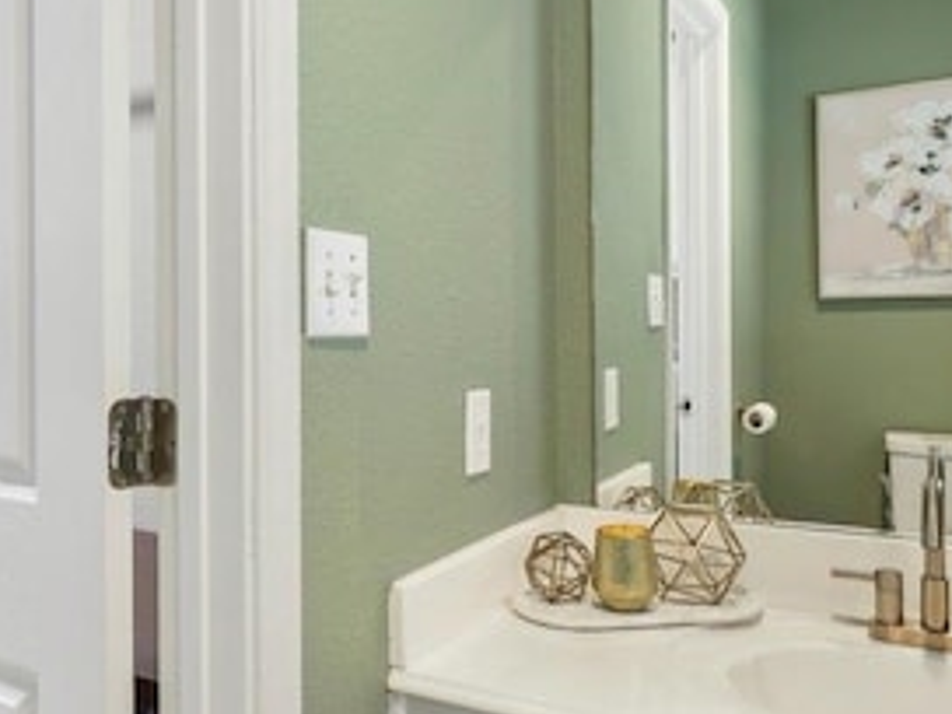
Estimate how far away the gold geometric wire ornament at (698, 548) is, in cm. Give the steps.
Edge pixels: (699, 502), (699, 606)
Actual span ≈ 14.9 cm
Span in pixels = 606 − 502 = 104 px
Focal length ≈ 1030 px
Depth = focal length × actual span / span in pixels = 1030 × 14.9 / 104 = 147.6 cm
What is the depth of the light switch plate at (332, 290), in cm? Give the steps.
Edge pixels: (335, 230), (337, 341)
Actual span ≈ 11.9 cm
Span in pixels = √((337 − 335)² + (341 − 230)²) = 111 px
Depth = focal length × actual span / span in pixels = 1030 × 11.9 / 111 = 110.4 cm
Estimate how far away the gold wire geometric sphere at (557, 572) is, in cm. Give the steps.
Edge pixels: (557, 530), (557, 604)
Actual span ≈ 10.5 cm
Span in pixels = 604 − 530 = 74 px
Depth = focal length × actual span / span in pixels = 1030 × 10.5 / 74 = 146.1 cm
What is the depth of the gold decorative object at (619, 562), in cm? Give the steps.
Edge pixels: (625, 521), (625, 614)
Actual span ≈ 12.5 cm
Span in pixels = 614 − 521 = 93 px
Depth = focal length × actual span / span in pixels = 1030 × 12.5 / 93 = 138.4 cm
